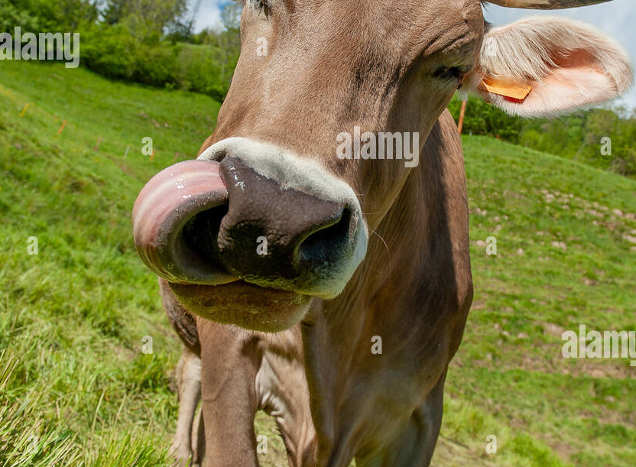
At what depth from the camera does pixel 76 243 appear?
30.4 feet

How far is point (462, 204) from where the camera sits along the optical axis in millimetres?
4385

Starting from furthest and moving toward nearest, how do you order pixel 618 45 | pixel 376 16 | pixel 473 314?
pixel 473 314, pixel 618 45, pixel 376 16

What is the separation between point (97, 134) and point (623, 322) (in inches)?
886

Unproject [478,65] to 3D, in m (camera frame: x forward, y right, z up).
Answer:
(3.03, 0.91, 0.96)

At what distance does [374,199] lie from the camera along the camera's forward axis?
7.75 feet

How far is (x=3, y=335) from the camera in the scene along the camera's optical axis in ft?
14.9

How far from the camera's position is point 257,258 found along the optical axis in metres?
1.58

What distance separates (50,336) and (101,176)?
9930 millimetres

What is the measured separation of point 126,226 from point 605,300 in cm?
1676

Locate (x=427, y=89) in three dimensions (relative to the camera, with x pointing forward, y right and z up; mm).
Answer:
(2357, 481, 632)

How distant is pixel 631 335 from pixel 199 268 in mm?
18263

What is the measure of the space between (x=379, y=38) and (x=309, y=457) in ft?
7.89

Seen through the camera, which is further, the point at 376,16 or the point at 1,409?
the point at 1,409

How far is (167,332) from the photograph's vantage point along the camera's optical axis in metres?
7.72

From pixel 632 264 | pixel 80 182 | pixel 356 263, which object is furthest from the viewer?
pixel 632 264

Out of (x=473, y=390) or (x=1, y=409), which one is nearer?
(x=1, y=409)

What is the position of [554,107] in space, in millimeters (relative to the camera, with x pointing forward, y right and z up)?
(3052, 1375, 731)

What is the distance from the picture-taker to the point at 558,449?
11025 millimetres

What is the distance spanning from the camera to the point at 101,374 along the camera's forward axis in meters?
5.18

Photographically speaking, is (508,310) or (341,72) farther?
(508,310)

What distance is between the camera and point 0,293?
5.09 m

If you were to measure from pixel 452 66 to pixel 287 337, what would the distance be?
1783 mm
